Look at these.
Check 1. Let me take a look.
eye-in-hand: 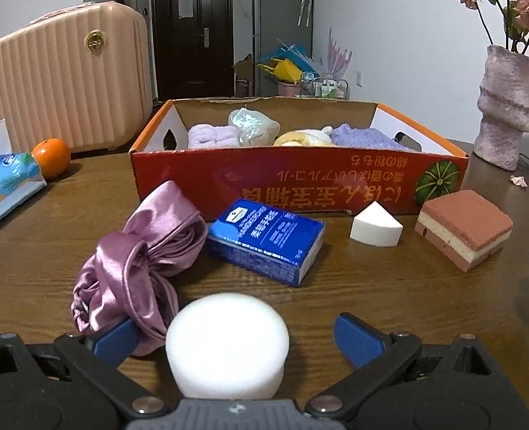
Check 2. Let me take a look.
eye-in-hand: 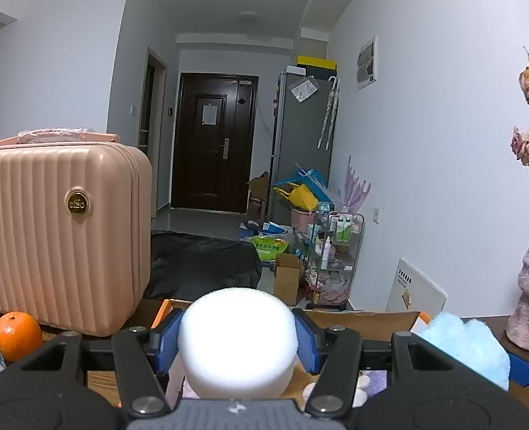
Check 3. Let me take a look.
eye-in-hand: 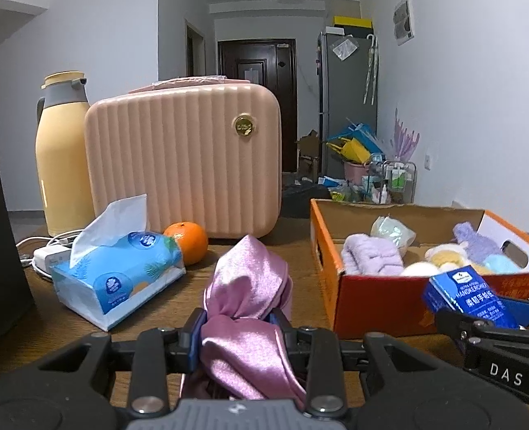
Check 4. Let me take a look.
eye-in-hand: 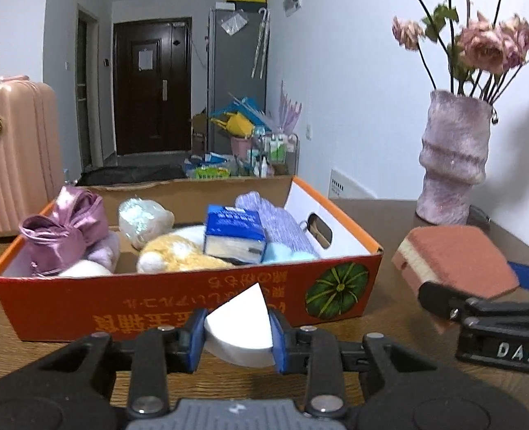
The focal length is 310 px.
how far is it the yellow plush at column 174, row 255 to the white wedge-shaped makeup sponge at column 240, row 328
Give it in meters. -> Approximately 0.134 m.
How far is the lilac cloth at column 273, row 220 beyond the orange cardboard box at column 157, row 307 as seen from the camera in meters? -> Approximately 0.149 m.
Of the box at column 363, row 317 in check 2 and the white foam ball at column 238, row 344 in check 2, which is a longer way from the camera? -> The box.
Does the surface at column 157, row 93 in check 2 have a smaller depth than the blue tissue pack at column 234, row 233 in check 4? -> No.
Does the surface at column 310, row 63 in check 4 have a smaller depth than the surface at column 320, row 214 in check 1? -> No.
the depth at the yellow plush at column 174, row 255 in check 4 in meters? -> Approximately 0.247 m.
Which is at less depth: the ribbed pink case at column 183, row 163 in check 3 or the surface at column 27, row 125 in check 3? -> The ribbed pink case at column 183, row 163 in check 3.
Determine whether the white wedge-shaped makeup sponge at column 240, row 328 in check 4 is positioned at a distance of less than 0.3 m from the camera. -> Yes.
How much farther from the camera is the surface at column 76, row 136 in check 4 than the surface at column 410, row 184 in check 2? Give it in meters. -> 1.449 m.
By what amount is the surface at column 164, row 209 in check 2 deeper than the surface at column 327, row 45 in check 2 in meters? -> Approximately 1.301 m.
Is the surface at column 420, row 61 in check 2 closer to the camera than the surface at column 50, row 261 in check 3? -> No.
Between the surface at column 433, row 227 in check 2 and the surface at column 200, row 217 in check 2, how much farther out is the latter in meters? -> Approximately 3.169 m.
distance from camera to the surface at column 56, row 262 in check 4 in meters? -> Approximately 0.200 m.
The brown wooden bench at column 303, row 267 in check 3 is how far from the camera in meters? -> Approximately 0.398 m.
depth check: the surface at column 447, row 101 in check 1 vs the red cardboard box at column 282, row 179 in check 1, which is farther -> The surface at column 447, row 101 in check 1.
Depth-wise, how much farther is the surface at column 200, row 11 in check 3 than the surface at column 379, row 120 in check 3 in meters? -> Approximately 0.694 m.
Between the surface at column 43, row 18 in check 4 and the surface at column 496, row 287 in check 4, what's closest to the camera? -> The surface at column 496, row 287 in check 4.
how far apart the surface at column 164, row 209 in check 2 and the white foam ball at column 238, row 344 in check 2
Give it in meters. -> Approximately 4.600 m.
